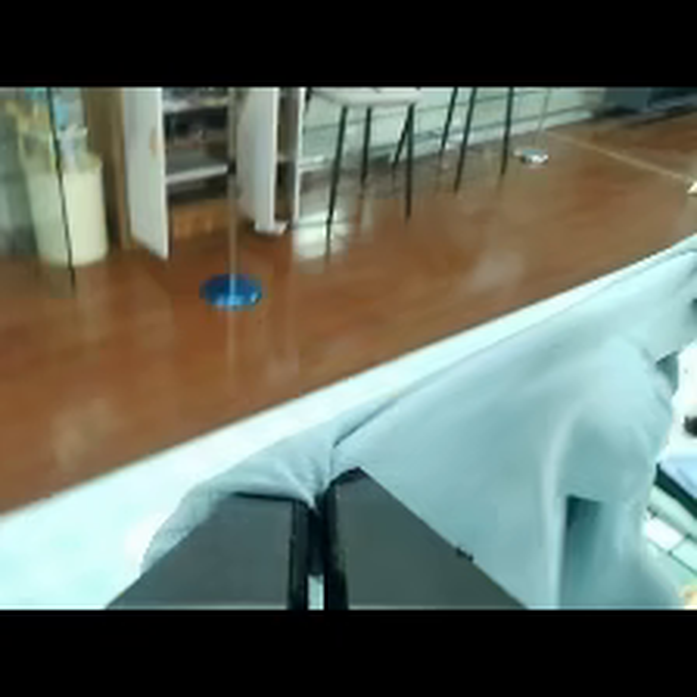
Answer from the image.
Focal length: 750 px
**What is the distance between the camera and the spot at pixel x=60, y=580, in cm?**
82.8 cm.

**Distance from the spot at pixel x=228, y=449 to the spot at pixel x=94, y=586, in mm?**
270 mm.

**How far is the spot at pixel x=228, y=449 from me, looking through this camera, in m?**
1.031 m.

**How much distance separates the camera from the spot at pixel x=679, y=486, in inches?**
40.3 in.

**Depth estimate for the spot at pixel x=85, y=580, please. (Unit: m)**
0.831 m.

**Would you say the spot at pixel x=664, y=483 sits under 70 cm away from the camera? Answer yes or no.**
No.

